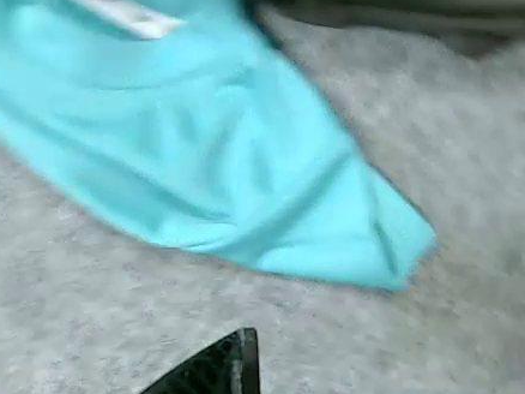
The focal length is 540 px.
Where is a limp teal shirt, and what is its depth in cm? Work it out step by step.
Location: (211, 166)
Opposite edges: (96, 214), (242, 16)
Size in the image = √((242 − 96)² + (214 − 16)²) = 246 px
Actual size ≈ 8.9 cm
Depth = focal length × actual size / size in the image = 540 × 8.9 / 246 = 19.5 cm
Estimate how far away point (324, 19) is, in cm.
20.6
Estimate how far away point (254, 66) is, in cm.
19.6
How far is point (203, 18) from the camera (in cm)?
19.4
